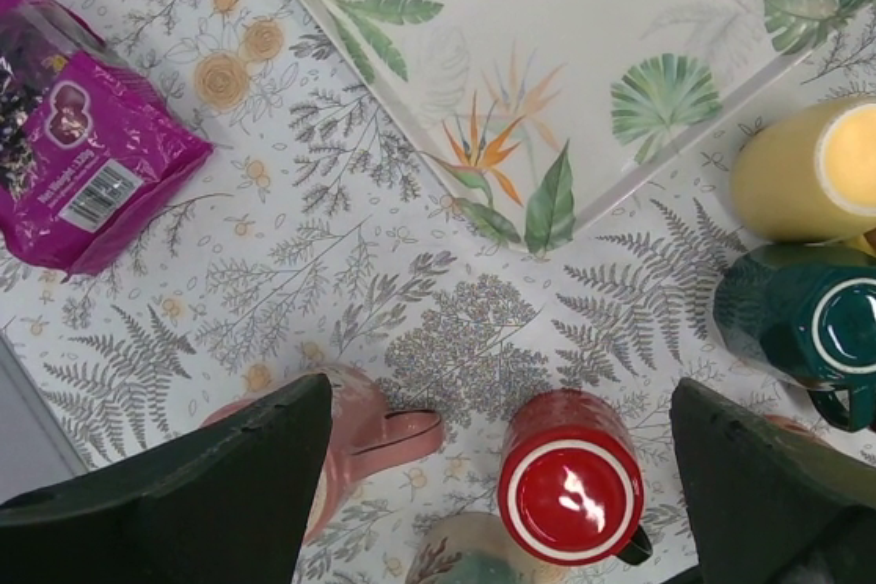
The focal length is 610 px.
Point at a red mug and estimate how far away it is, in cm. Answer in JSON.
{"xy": [570, 493], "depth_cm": 33.8}
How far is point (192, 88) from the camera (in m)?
0.423
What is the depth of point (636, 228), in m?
0.408
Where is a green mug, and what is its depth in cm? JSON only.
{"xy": [824, 316], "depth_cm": 29.4}
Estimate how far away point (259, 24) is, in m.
0.415
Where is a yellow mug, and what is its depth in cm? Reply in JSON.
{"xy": [835, 171], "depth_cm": 29.8}
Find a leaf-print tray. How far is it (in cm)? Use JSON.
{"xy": [550, 62], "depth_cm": 39.7}
